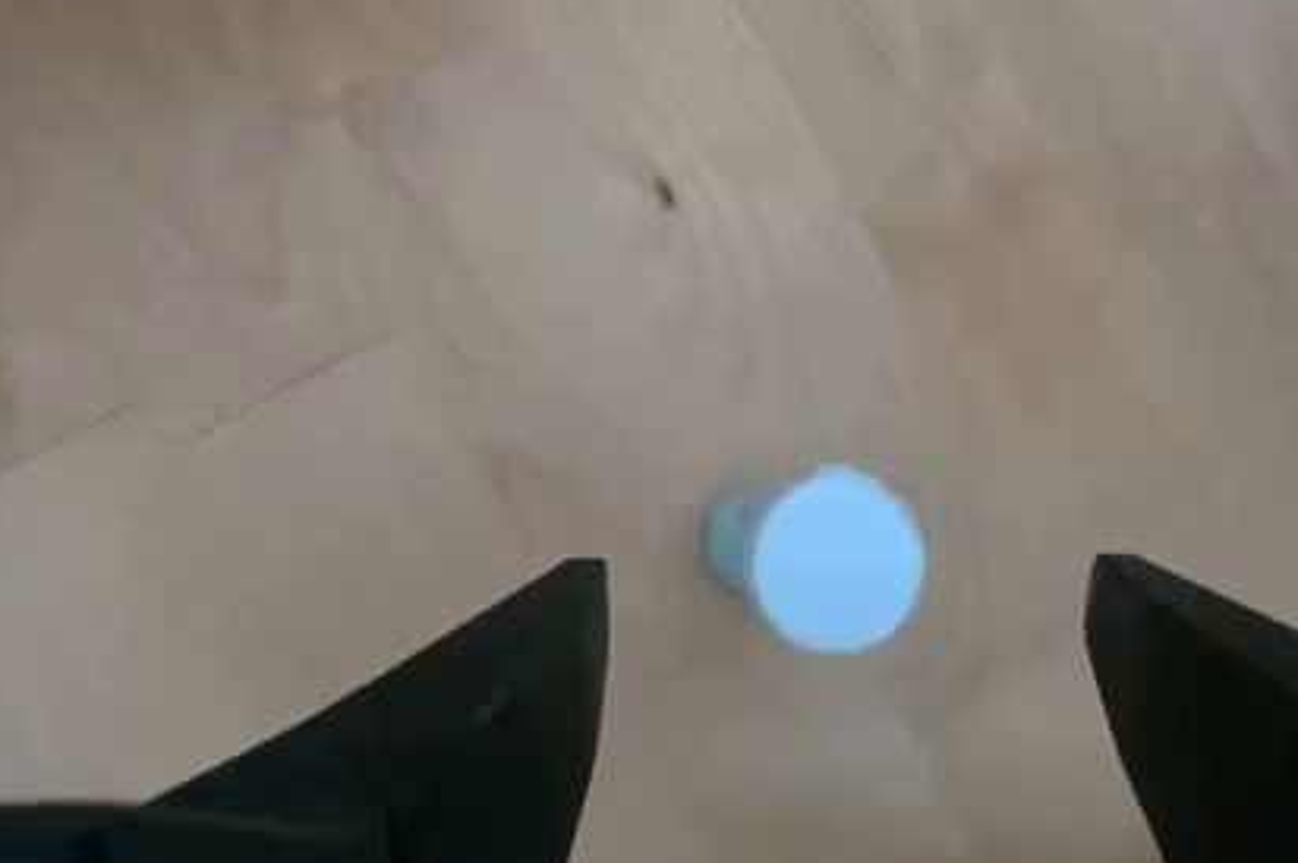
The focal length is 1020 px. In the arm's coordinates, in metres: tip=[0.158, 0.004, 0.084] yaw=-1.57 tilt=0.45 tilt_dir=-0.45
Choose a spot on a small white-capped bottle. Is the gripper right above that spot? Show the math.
Small white-capped bottle: pixel (820, 559)
Spot straight below the gripper: (773, 560)
Error right in the image ≈ 0.007 m
Error up in the image ≈ 0.000 m
Image right, in the arm's axes = (cos(yaw), sin(yaw)) = (cos(-1.57), sin(-1.57)) = (0.001, -1.000)
Image up, in the arm's axes = (-sin(yaw), cos(yaw)) = (1.000, 0.001)
Move = error right × image right + error up × image up = 0.007 × (0.001, -1.000) + 0.000 × (1.000, 0.001) = (0.000, -0.007) m
Goal = tip + move = (0.158, 0.004) + (0.000, -0.007) = (0.158, -0.003) m
Distance to move = √(0.000² + (-0.007)²) = 0.007 m
Lined up (within 0.02 m)? 0.007 < 0.02, so yes
